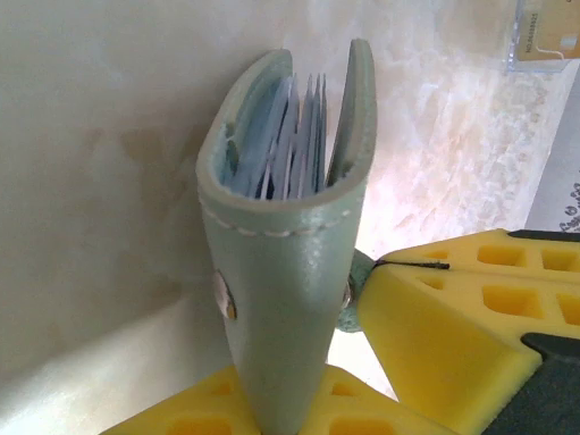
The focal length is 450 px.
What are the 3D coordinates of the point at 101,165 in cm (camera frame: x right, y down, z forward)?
(-3.6, -1.0, 8.4)

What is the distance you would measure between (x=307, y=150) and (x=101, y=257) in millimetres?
49

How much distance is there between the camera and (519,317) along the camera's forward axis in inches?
3.24

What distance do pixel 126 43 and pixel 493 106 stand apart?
10.91 inches

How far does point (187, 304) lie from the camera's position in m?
0.114

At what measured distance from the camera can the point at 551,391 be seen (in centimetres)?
7.3

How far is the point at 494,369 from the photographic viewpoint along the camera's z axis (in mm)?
76

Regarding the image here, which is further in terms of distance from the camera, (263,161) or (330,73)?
(330,73)

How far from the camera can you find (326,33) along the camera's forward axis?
0.130 metres

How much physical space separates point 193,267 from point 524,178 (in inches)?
18.82

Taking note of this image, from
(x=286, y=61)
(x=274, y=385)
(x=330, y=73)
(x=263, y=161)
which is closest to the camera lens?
(x=274, y=385)

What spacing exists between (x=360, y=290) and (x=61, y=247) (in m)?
0.067

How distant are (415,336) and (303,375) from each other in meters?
0.038

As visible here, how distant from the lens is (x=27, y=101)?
2.77 inches

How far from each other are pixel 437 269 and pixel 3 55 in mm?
90

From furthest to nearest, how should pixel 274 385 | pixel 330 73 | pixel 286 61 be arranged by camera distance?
pixel 330 73 → pixel 286 61 → pixel 274 385

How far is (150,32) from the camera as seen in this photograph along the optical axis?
0.085m

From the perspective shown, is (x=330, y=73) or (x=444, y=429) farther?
(x=330, y=73)

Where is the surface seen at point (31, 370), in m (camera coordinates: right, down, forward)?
(-0.050, 0.030, 0.084)

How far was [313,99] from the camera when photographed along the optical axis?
0.409 ft

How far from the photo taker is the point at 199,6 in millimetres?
92

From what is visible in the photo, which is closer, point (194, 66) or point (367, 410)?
point (367, 410)

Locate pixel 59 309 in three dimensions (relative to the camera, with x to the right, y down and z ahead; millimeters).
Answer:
(-45, 18, 85)
